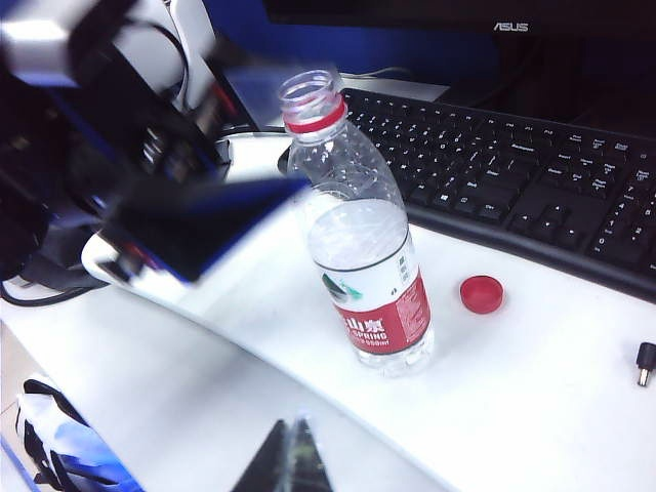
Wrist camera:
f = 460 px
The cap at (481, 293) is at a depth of 37.3 cm.
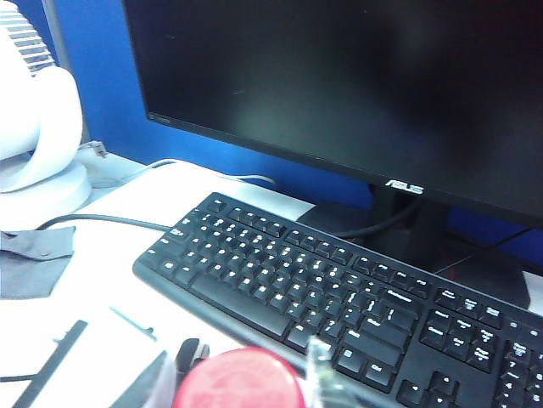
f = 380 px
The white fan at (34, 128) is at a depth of 49.3 cm.
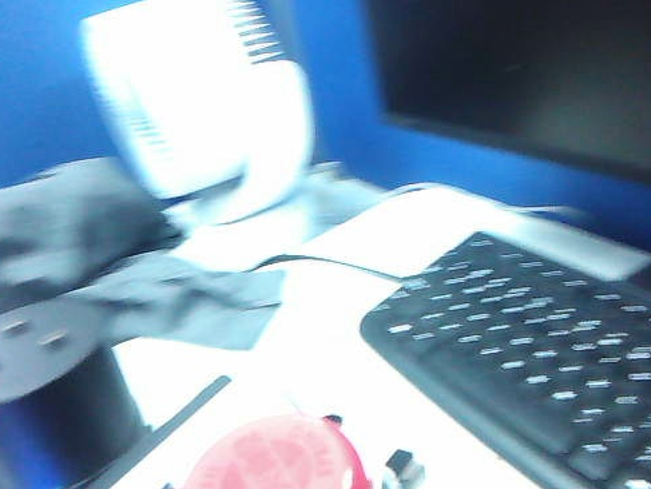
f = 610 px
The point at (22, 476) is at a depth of 20.6 cm.
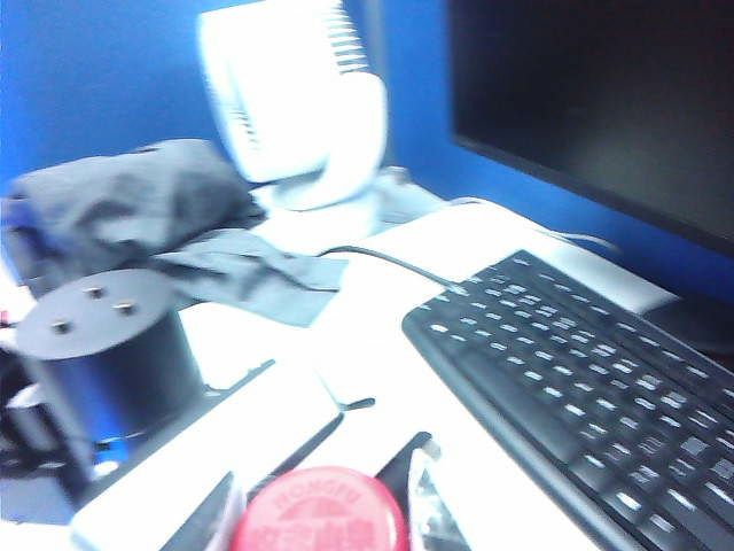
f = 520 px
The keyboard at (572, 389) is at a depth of 36.7 cm.
